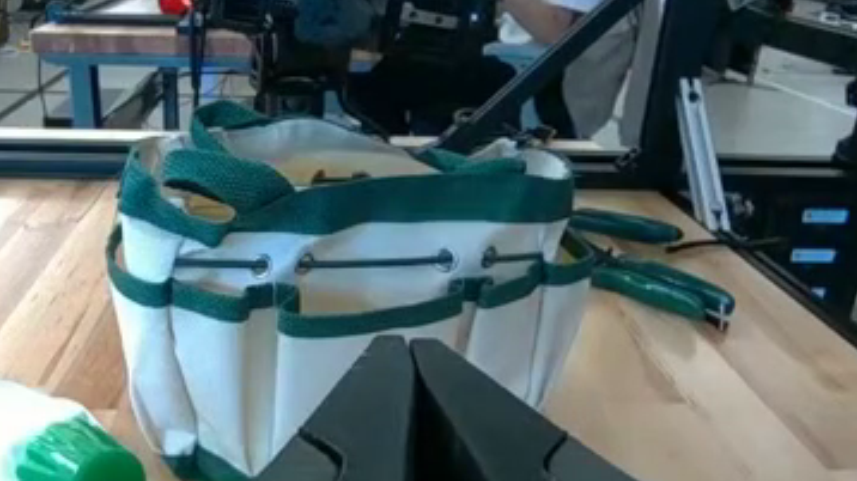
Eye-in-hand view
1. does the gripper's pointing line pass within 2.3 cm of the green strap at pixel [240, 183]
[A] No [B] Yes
[A]
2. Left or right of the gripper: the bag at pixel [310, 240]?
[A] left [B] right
[A]
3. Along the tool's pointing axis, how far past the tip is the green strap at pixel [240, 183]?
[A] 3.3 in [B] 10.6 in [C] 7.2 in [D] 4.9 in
[C]
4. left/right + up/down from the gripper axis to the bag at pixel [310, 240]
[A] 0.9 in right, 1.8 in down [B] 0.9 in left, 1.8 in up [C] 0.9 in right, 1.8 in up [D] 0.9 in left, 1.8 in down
[D]
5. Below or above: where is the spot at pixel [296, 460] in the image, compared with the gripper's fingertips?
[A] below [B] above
[A]
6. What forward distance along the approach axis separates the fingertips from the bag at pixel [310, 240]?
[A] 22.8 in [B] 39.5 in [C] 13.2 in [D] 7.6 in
[D]
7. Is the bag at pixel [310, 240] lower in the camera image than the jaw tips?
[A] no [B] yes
[A]
